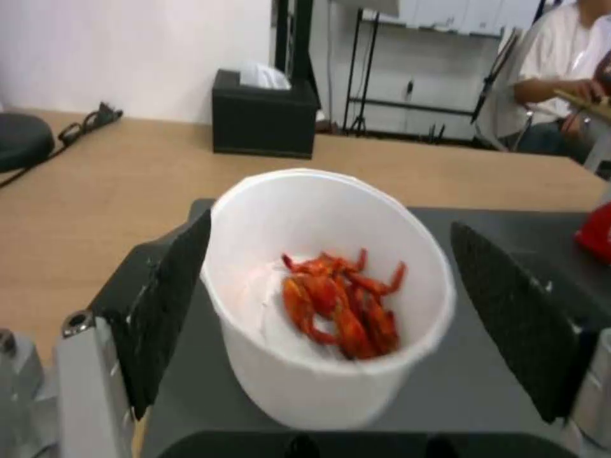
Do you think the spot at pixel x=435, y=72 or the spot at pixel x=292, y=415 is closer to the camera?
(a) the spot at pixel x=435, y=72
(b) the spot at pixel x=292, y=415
b

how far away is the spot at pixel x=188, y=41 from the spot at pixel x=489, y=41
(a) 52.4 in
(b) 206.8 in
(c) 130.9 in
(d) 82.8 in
c

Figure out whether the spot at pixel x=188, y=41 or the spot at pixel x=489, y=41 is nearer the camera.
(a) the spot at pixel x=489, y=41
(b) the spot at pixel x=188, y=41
b

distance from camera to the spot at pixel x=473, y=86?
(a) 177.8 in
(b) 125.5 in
b

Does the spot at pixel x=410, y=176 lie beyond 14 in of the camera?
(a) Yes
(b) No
a

